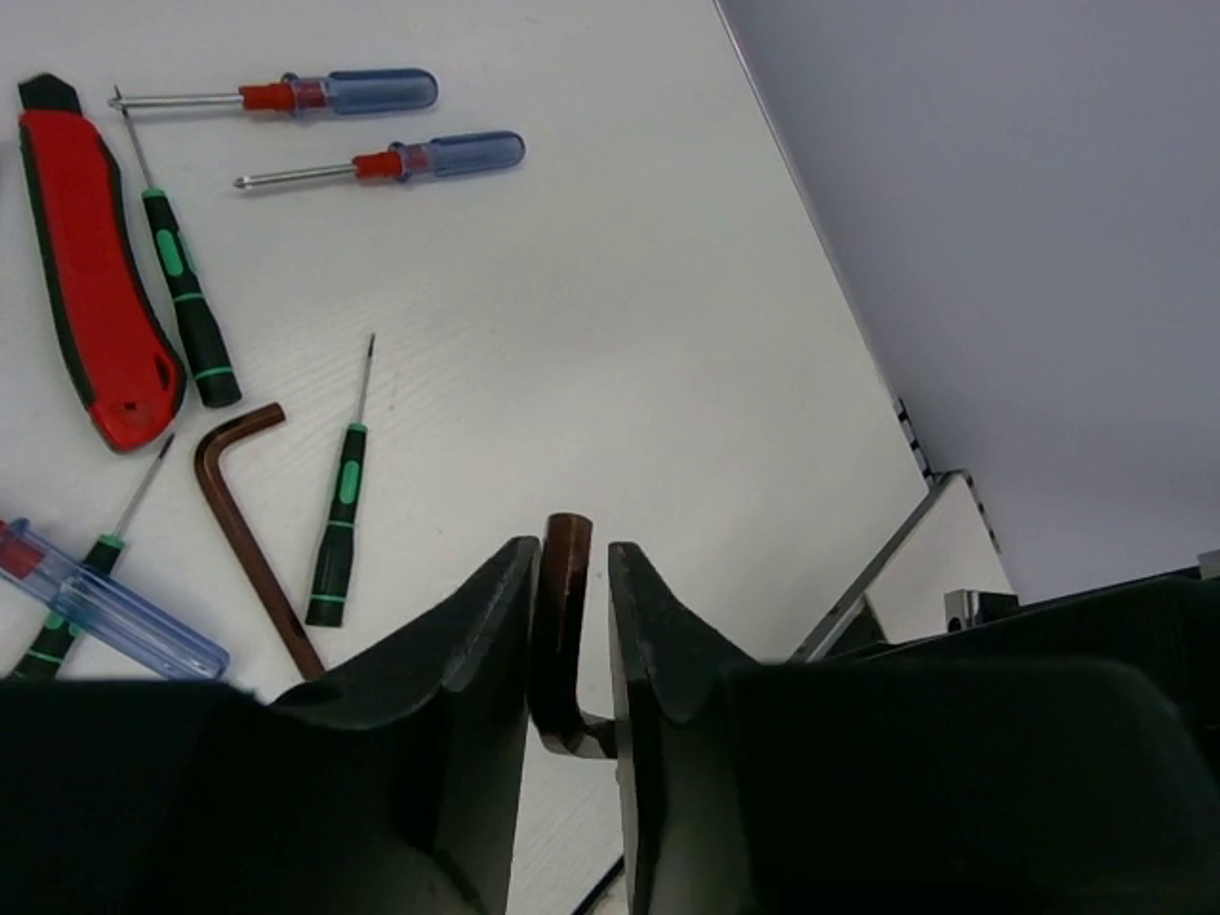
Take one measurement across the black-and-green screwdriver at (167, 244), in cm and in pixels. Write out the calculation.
Actual span ≈ 13.8 cm
Opposite edges: (121, 110), (224, 405)
Span in pixels = √((224 - 121)² + (405 - 110)²) = 312 px
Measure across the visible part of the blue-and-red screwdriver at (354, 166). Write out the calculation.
Actual span ≈ 15.7 cm
Opposite edges: (236, 180), (524, 148)
Span in pixels = √((524 - 236)² + (180 - 148)²) = 290 px
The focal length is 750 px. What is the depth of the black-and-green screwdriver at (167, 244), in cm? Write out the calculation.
Depth = focal length × actual span / span in pixels = 750 × 13.8 / 312 = 33.2 cm
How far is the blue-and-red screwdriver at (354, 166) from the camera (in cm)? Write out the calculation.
Depth = focal length × actual span / span in pixels = 750 × 15.7 / 290 = 40.6 cm
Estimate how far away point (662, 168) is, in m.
0.507
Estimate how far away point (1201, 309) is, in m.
0.491
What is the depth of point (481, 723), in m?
0.084
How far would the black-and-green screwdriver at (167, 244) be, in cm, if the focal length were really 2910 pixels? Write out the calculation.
Depth = focal length × actual span / span in pixels = 2910 × 13.8 / 312 = 128.7 cm
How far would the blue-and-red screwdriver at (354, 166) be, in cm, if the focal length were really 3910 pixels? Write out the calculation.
Depth = focal length × actual span / span in pixels = 3910 × 15.7 / 290 = 211.7 cm
